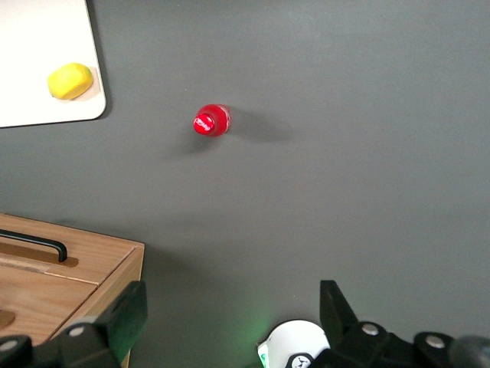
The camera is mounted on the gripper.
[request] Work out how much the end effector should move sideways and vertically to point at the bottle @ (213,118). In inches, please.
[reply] Left: 1.6 inches and up: 4.4 inches
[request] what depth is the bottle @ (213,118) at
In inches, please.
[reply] 16.4 inches
